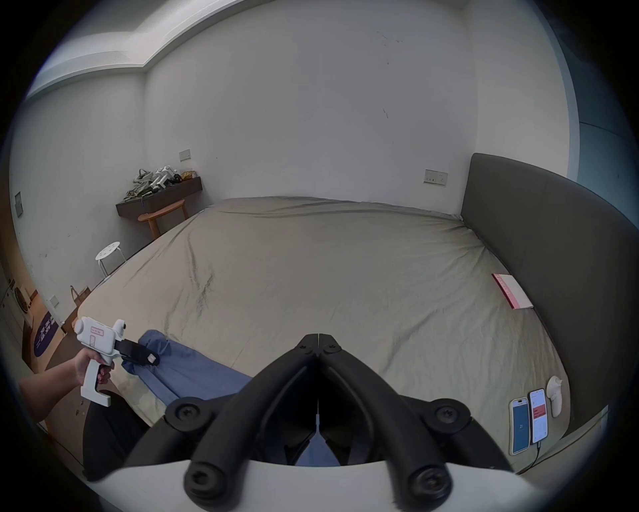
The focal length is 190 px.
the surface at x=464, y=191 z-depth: 107 centimeters
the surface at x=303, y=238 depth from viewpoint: 86 centimeters
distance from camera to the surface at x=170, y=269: 66 centimeters
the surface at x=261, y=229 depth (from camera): 96 centimeters
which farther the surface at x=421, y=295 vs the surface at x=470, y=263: the surface at x=470, y=263
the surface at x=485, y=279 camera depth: 58 centimeters
